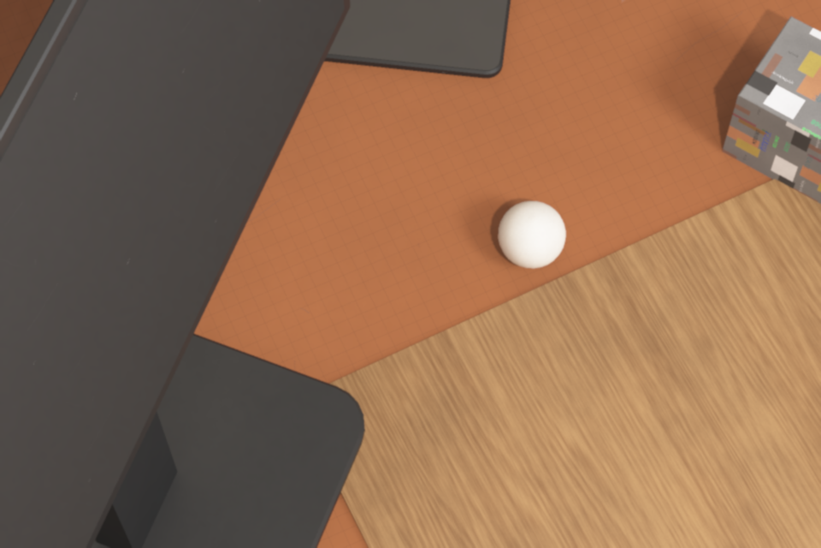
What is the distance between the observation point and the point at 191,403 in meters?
1.16

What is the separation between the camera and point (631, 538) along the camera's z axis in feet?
3.73

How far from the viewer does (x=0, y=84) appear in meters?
1.27

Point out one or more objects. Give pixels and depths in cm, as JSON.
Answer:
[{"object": "ball", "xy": [531, 235], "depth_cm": 117.9}]

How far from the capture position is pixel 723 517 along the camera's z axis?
3.748ft

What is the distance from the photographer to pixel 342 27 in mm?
1274

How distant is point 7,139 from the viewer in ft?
2.31

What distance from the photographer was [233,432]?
1.16 meters

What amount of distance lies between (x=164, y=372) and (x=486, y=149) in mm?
320

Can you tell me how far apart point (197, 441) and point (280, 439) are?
0.157 feet

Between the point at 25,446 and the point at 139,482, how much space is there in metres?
0.24

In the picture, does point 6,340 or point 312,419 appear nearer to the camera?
point 6,340

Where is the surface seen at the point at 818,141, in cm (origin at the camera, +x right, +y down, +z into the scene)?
(23.8, -7.7, 117.0)

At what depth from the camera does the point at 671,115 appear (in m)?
1.25

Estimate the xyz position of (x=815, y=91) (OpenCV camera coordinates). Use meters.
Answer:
(0.239, -0.108, 1.179)

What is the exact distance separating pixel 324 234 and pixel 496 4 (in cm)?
19.2

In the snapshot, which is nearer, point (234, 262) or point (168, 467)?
point (168, 467)

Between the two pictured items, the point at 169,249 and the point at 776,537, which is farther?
the point at 776,537
